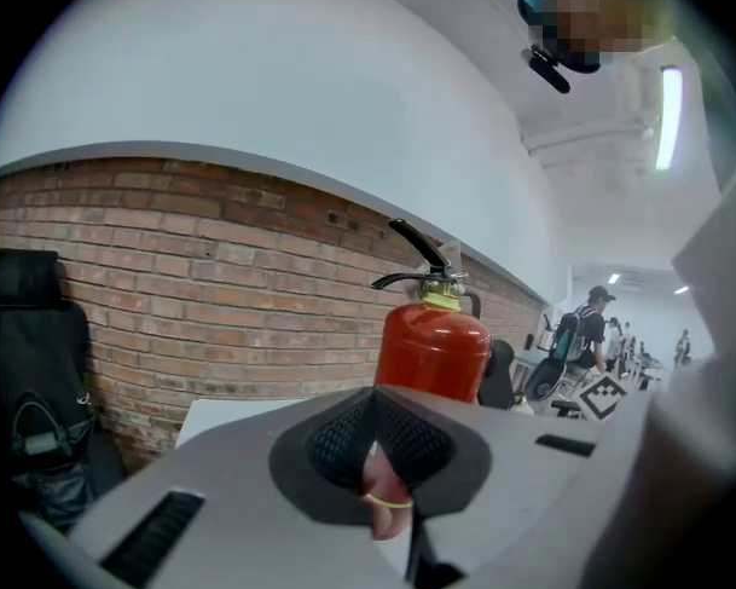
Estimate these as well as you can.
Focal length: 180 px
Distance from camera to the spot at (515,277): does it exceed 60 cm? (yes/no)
yes
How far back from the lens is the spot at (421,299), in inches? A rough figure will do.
about 9 in
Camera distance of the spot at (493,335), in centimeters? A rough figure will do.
about 128 cm
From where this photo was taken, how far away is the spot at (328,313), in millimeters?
about 606 mm
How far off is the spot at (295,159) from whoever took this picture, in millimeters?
about 367 mm
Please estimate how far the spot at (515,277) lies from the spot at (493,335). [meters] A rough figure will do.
about 0.50 m
